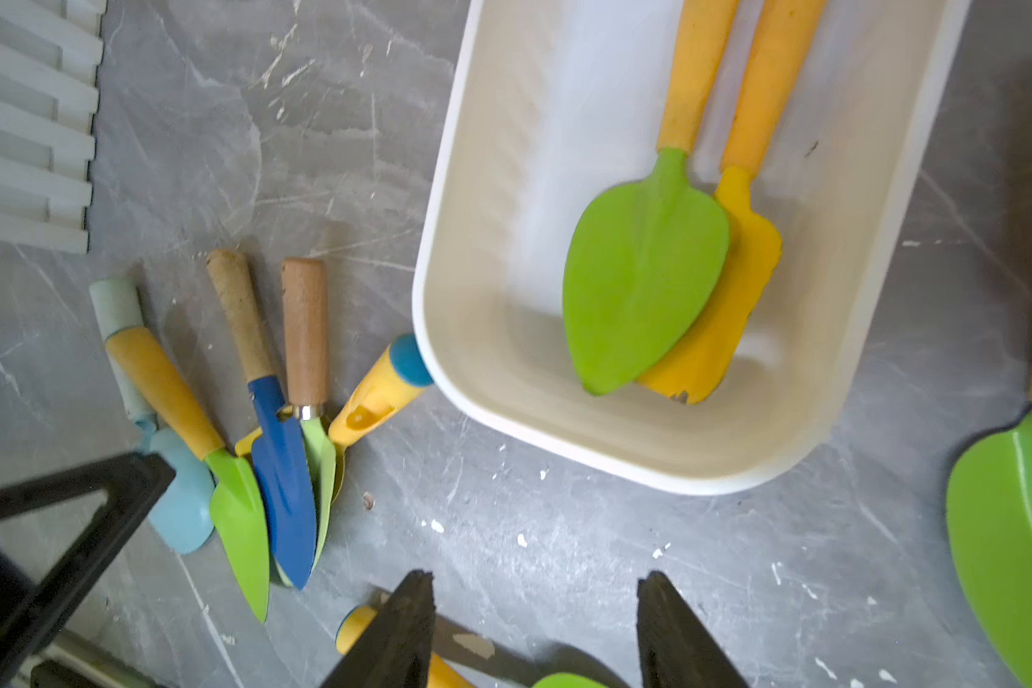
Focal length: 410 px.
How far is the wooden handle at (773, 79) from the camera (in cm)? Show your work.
Actual span ≈ 2.0 cm
Edges: (746, 70), (794, 87)
Span in pixels = sqrt((794 - 746)^2 + (87 - 70)^2) = 51 px
Distance = focal length * actual span / span in pixels = 410 * 2.0 / 51 = 16.1 cm
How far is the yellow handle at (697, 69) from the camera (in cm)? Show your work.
Actual span ≈ 1.9 cm
Edges: (673, 63), (716, 75)
Span in pixels = sqrt((716 - 673)^2 + (75 - 63)^2) = 45 px
Distance = focal length * actual span / span in pixels = 410 * 1.9 / 45 = 17.3 cm
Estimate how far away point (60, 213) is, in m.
0.327
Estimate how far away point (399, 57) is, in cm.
25.0
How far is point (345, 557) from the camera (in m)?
0.271
